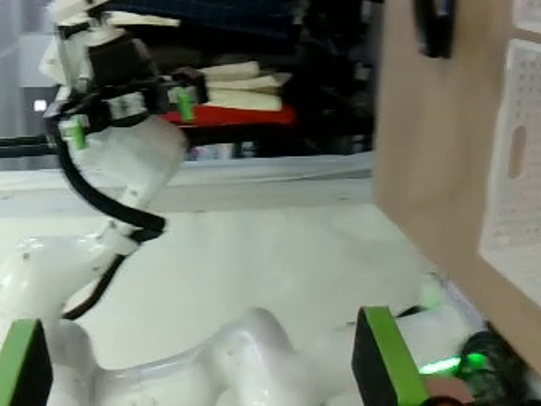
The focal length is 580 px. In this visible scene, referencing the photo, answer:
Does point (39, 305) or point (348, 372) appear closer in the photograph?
point (39, 305)

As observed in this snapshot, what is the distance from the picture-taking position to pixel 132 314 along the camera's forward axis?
2.085 metres

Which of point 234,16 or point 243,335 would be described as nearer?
point 243,335

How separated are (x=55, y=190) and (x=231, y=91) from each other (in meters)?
0.724

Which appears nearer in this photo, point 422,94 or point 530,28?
point 530,28

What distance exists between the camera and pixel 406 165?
868 mm

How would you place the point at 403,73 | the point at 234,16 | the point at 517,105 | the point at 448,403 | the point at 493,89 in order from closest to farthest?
the point at 448,403, the point at 517,105, the point at 493,89, the point at 403,73, the point at 234,16

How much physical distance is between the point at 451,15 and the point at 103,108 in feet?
1.478

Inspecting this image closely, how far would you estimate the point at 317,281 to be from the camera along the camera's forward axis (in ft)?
7.123

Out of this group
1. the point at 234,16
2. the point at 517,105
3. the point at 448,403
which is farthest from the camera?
the point at 234,16

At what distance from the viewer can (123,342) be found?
2113 millimetres

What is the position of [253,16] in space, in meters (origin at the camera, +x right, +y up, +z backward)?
(-0.046, 0.584, -1.777)

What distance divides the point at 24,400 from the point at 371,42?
3.174 metres

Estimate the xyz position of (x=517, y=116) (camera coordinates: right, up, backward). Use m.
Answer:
(0.235, 0.077, -0.515)

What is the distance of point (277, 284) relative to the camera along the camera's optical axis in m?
2.148

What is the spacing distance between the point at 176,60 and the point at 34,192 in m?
0.713

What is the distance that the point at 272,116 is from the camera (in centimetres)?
203.5

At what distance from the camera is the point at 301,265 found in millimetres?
2131

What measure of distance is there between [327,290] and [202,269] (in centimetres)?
48.6

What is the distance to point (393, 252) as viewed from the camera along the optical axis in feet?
7.153

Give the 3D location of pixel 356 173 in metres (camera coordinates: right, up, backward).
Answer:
(0.356, 0.119, -2.392)

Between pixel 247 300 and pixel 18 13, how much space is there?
4.620 metres

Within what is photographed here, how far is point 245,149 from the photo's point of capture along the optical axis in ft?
8.622
